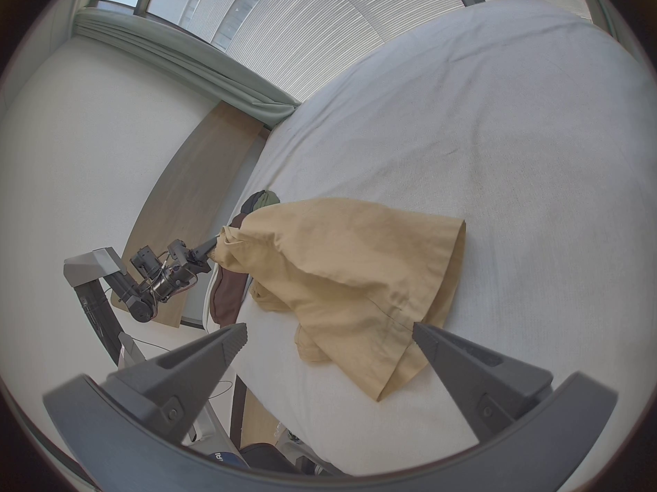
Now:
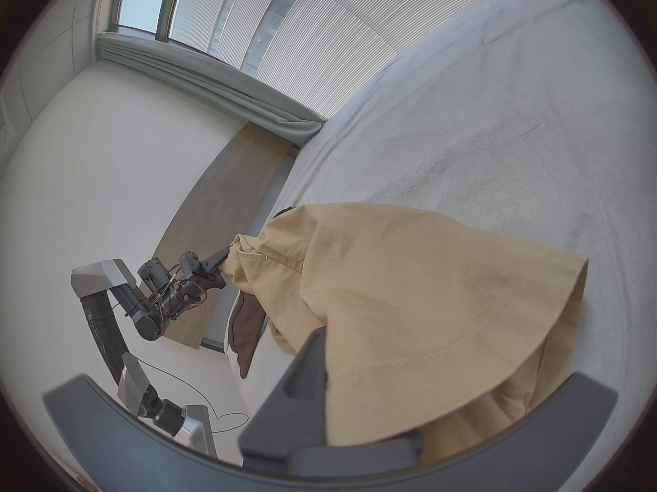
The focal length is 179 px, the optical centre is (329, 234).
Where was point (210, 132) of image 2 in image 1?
[183, 111]
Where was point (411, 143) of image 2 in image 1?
[367, 148]
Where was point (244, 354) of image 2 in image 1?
[227, 322]
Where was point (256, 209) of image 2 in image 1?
[227, 189]
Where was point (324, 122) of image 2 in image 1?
[297, 105]
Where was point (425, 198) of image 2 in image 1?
[370, 194]
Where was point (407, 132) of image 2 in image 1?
[366, 137]
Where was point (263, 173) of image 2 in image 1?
[235, 153]
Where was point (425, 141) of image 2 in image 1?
[377, 148]
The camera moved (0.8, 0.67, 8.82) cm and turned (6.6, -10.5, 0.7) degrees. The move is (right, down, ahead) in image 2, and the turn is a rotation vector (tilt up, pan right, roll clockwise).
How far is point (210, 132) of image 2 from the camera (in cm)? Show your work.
Same point in image 1: (183, 111)
Lens distortion: too large to triangulate
Depth by eye ≈ 102.9 cm
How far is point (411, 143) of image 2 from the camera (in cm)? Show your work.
Same point in image 1: (367, 148)
Lens distortion: too large to triangulate
Depth by eye ≈ 25.5 cm
